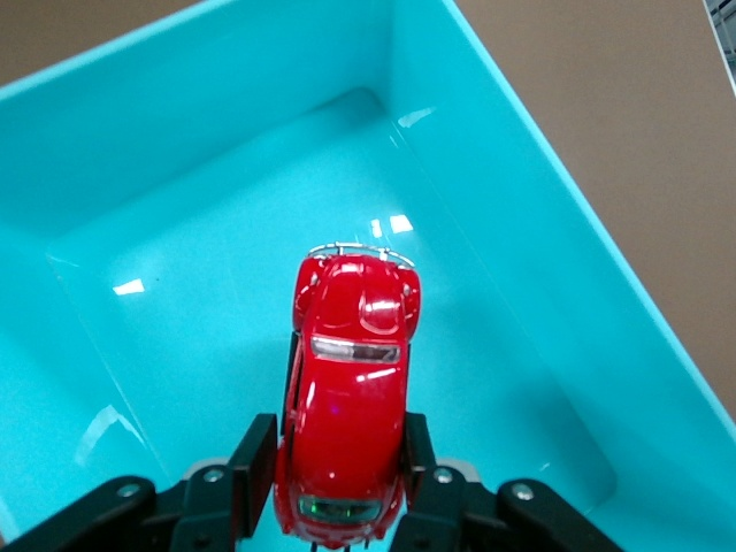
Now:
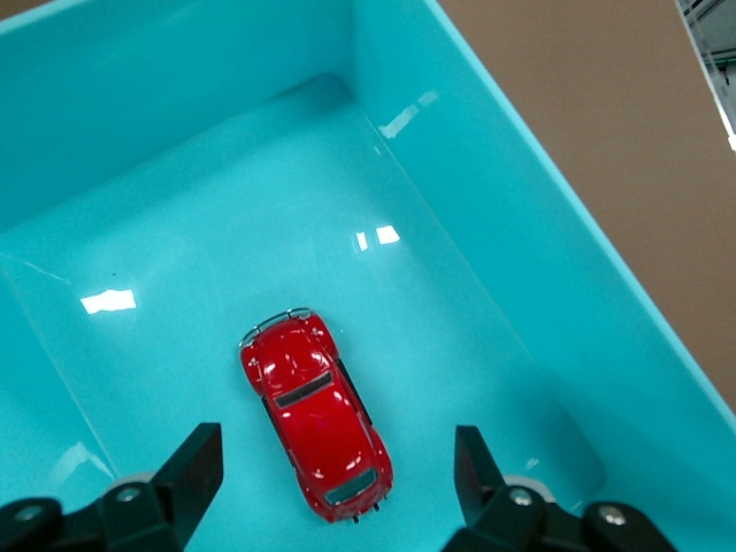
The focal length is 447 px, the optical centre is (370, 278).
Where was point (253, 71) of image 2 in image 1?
[293, 91]
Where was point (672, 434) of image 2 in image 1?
[683, 453]
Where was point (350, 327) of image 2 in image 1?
hidden
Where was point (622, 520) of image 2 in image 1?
on the gripper
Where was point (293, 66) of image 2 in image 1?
[331, 84]
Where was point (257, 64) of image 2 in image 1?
[297, 85]
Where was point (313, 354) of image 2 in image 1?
moved
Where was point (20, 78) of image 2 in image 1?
[88, 108]
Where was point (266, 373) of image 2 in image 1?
moved
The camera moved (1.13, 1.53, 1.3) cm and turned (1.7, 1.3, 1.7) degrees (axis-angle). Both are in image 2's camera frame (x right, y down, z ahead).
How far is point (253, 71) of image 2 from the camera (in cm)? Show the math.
In image 1: (293, 91)
Lens distortion: small
Without the rotation = (293, 91) rotated by (-1.7, -1.3, -1.7) degrees = (278, 108)
Shift in y = 108 - 71 = 37 px
Pixels from centre = 108 - 278 = -170 px
Depth = (focal length * move down - pixels from centre * move ahead) / shift = (447 * 1.53 - (-170) * 1.3) / 37 = (683.91 - (-221)) / 37 = 904.91 / 37 = 24.5 cm
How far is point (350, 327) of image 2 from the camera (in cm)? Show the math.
In image 1: hidden, so can't triangulate
Depth by eye ≈ 25.1 cm
